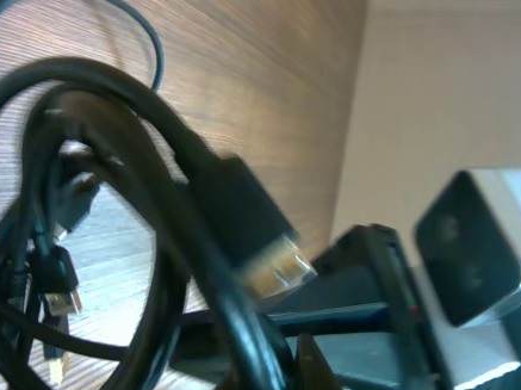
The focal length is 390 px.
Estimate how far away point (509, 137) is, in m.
0.781
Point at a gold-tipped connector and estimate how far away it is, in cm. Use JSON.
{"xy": [279, 268], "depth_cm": 7.7}
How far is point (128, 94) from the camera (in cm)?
8.6
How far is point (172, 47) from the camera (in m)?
0.345
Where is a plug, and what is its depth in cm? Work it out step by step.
Position in the image: (253, 231)
Opposite edges: (211, 165), (289, 289)
Apparent span = √((289 - 211)² + (289 - 165)²) = 146 px
Real span ≈ 3.0 cm
Distance = focal length × real span / apparent span = 390 × 3.0 / 146 = 8.0 cm
